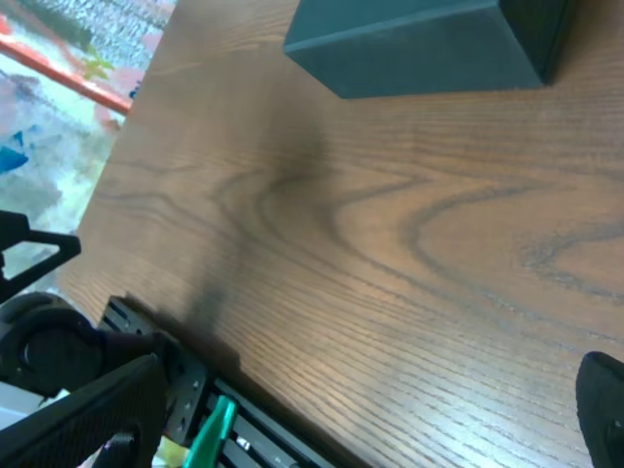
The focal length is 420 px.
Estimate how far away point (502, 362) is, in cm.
24.3
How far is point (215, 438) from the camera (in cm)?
34.0
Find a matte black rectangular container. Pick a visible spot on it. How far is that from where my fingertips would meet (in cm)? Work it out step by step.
Where the fingertips would meet: pixel (364, 386), depth ≈ 9.5 cm
Matte black rectangular container: pixel (382, 47), depth ≈ 29.3 cm
Ahead = object depth - fingertip depth = 29.3 - 9.5 = 19.8 cm
Right of the fingertips ≈ 1.2 cm
Down from the fingertips ≈ -16.3 cm
Total distance = √(ahead² + right² + down²) = √(19.8² + 1.2² + (-16.3)²) = 25.7 cm
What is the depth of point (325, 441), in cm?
30.4
